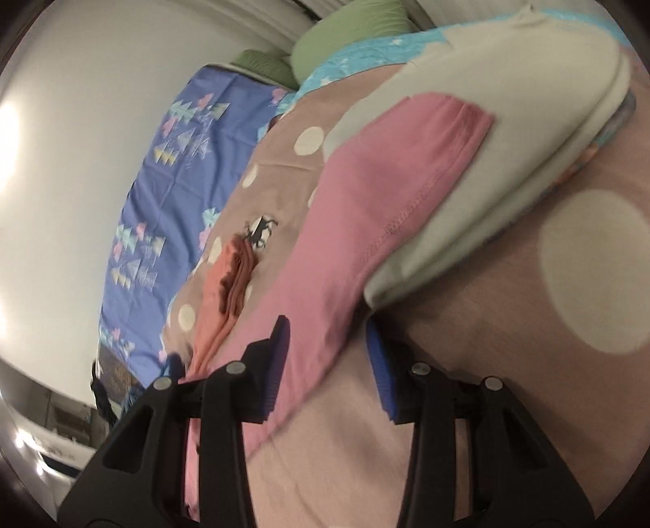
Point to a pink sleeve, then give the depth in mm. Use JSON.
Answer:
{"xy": [366, 203], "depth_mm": 117}

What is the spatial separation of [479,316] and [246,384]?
8.9 cm

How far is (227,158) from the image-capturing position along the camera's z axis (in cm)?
82.0

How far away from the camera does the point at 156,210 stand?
33.00 inches

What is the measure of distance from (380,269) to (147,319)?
118.9 cm

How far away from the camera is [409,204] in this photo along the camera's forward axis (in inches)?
3.86

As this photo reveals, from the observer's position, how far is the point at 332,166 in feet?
0.510

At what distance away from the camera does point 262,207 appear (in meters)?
0.476

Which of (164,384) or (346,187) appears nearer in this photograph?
(164,384)

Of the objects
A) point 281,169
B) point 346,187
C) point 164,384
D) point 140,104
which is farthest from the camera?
point 140,104

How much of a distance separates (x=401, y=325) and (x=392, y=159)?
8.1 cm

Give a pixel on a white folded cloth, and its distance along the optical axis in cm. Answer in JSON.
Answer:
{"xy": [508, 142], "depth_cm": 7.3}

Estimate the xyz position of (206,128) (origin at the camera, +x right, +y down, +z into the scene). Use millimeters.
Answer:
(-465, -505, 801)

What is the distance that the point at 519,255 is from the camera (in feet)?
0.254

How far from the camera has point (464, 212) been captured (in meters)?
0.085

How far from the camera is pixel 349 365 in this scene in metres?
0.122

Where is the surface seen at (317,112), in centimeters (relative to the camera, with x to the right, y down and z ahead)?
(-1.6, -29.1, 43.9)

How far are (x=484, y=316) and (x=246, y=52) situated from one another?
1266mm

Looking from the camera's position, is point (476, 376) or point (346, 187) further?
point (346, 187)
